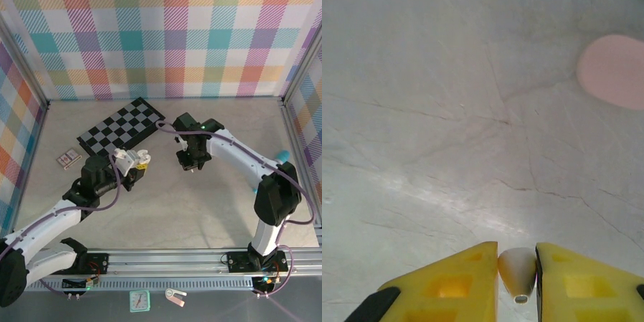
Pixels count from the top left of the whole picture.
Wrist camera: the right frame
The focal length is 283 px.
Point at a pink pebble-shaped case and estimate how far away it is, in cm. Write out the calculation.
Position in the image: (625, 72)
Endpoints: (614, 104), (636, 40)
Apparent size = √((636 − 614)² + (104 − 40)²) = 68 px
Physical size ≈ 4.1 cm
Depth = focal length × physical size / apparent size = 283 × 4.1 / 68 = 17.1 cm
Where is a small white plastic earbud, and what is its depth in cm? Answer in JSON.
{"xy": [517, 273], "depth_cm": 8.7}
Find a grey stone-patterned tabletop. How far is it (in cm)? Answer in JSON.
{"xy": [430, 121], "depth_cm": 21.1}
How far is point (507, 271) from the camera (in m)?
0.088
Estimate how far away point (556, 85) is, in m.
0.202
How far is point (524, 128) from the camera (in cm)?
21.0
